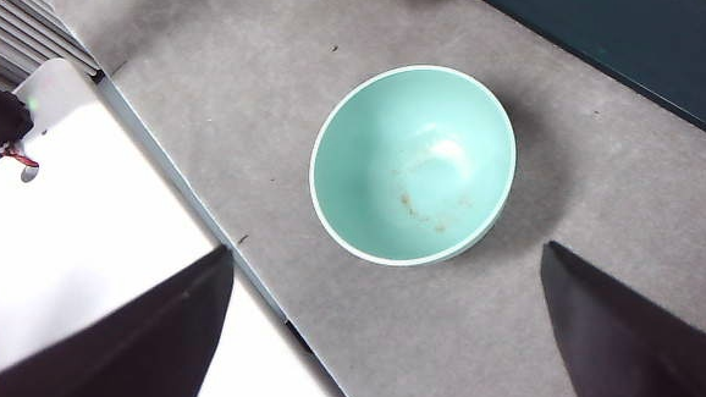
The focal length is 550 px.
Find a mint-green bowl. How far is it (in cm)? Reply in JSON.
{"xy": [414, 164], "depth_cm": 36.2}
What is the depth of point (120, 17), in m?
0.520
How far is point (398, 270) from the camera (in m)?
0.340
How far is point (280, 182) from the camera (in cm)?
39.3
